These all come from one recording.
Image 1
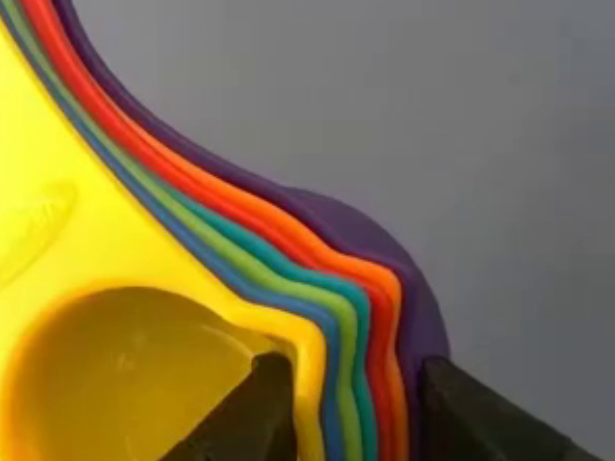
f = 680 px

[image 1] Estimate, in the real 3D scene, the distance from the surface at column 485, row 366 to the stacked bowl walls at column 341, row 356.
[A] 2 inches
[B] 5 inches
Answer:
[B] 5 inches
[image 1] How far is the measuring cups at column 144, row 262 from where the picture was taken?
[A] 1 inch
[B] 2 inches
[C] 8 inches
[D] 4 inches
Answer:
[D] 4 inches
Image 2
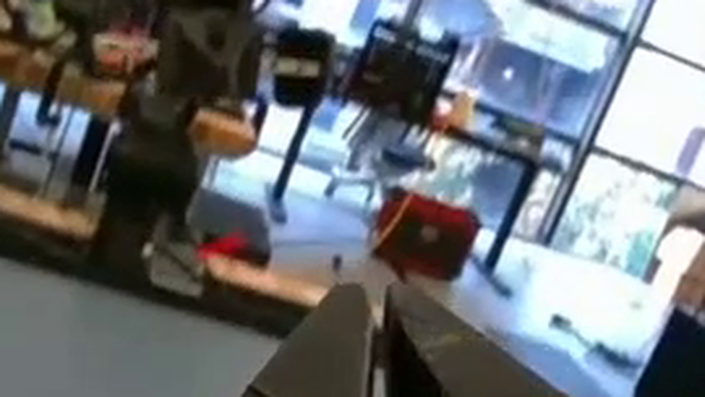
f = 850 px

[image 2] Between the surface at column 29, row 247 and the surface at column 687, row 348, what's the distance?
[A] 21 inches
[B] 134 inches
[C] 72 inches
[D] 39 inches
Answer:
[B] 134 inches
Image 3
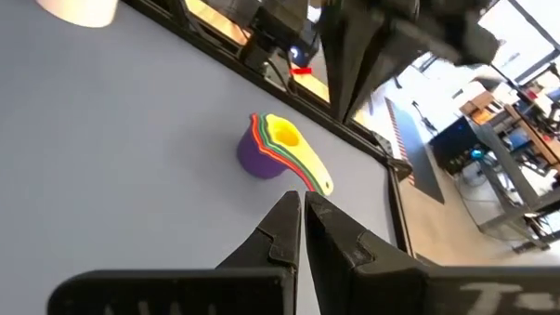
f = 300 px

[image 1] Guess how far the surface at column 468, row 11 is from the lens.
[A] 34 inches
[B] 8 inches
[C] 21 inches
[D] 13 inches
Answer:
[B] 8 inches
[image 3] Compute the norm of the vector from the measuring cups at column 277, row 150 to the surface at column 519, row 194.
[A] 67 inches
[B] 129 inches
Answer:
[B] 129 inches
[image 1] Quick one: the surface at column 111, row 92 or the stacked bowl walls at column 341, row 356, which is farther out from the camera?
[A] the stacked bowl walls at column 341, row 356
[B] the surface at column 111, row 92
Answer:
[B] the surface at column 111, row 92
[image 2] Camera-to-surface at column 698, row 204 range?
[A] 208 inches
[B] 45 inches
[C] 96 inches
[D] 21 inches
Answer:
[A] 208 inches
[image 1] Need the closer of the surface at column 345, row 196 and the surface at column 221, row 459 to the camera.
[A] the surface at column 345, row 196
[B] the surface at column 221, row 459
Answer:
[B] the surface at column 221, row 459
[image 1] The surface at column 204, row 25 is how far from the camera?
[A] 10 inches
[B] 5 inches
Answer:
[A] 10 inches
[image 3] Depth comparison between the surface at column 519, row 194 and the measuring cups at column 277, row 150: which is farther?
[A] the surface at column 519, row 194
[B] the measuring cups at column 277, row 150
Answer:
[A] the surface at column 519, row 194
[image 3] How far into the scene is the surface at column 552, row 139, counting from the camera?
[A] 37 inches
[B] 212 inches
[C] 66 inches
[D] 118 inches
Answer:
[D] 118 inches
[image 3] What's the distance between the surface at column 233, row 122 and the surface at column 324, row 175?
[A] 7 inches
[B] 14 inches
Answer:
[A] 7 inches
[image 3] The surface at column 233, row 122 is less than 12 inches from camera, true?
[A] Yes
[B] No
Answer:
[B] No
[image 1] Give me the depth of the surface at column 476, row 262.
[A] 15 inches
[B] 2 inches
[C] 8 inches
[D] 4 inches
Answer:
[C] 8 inches
